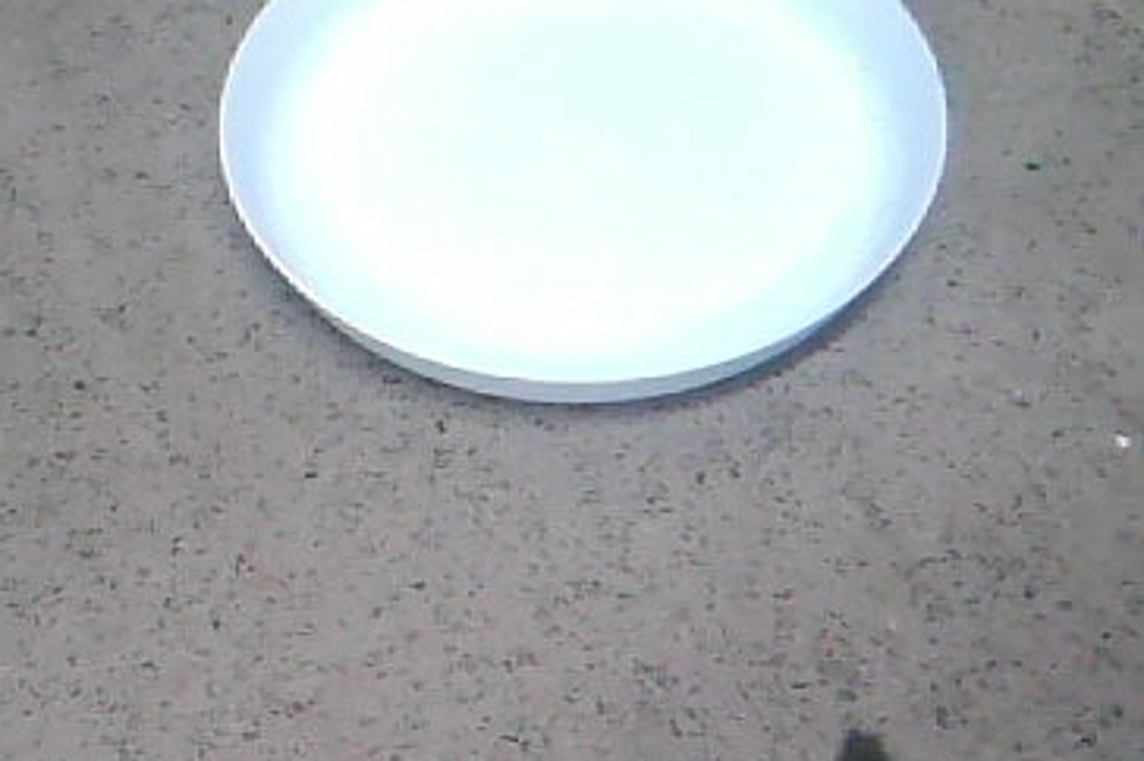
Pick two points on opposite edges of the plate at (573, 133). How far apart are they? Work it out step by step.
Actual size ≈ 18.0 cm
Edge pixels: (221, 139), (944, 139)
Size in pixels = 944 - 221 = 723 px
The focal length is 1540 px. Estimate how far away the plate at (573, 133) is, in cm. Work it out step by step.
Depth = focal length * actual size / size in pixels = 1540 * 18.0 / 723 = 38.3 cm
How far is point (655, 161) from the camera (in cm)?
39.8
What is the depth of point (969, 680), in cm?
32.0
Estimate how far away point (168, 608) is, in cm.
33.9
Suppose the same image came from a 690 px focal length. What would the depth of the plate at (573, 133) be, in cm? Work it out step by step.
Depth = focal length * actual size / size in pixels = 690 * 18.0 / 723 = 17.2 cm
